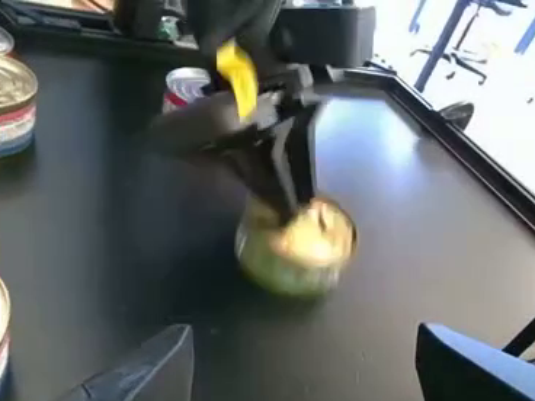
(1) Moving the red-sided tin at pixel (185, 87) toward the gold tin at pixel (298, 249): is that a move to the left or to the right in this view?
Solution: right
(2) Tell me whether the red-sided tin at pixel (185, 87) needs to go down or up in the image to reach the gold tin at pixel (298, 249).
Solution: down
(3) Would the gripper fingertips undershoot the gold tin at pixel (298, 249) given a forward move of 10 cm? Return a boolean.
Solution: true
